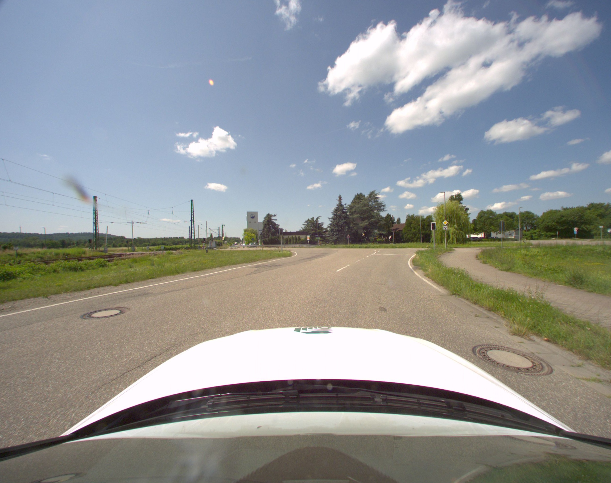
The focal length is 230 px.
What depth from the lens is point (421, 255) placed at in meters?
15.6

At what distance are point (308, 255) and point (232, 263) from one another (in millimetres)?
8502

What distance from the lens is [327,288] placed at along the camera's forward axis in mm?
7213

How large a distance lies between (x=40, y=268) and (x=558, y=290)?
2383 cm

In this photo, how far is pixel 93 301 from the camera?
5.74 meters

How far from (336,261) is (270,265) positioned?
4.69 m

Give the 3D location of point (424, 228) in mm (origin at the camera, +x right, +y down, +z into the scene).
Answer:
(33693, -3505, 67271)

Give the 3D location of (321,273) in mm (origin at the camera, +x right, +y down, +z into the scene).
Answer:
(540, 1484, 10304)

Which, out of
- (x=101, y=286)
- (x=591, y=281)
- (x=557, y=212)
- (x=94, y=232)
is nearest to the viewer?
(x=591, y=281)

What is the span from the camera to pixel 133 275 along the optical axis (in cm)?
1062

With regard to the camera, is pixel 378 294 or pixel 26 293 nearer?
pixel 378 294

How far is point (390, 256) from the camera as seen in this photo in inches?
753

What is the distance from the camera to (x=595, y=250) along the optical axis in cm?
2067

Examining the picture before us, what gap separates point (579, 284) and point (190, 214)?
180 feet

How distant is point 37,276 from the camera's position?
1209 cm

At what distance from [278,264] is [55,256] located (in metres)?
40.7

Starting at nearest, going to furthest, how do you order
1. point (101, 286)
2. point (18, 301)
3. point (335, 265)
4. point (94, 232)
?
point (18, 301), point (101, 286), point (335, 265), point (94, 232)

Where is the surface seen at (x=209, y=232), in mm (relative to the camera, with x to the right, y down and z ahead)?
(-26945, -1923, 61657)

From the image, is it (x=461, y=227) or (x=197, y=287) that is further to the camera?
(x=461, y=227)

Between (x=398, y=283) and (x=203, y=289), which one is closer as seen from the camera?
(x=203, y=289)

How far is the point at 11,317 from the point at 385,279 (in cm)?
960

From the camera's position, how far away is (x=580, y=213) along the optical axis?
232ft

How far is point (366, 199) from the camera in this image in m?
73.7
